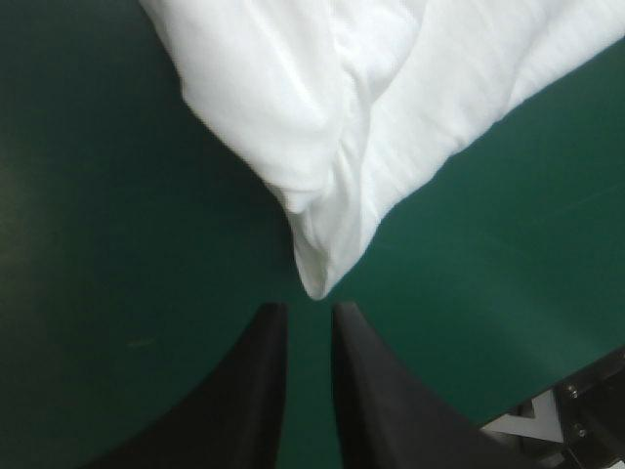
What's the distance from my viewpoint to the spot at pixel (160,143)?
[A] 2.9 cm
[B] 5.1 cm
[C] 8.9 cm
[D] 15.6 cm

D

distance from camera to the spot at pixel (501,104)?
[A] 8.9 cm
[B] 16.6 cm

B

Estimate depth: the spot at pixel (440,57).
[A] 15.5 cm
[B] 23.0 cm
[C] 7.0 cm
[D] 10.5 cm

A

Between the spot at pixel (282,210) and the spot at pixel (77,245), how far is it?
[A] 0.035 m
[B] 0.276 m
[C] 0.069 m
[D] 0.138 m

C

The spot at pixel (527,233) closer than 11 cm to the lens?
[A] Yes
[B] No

B

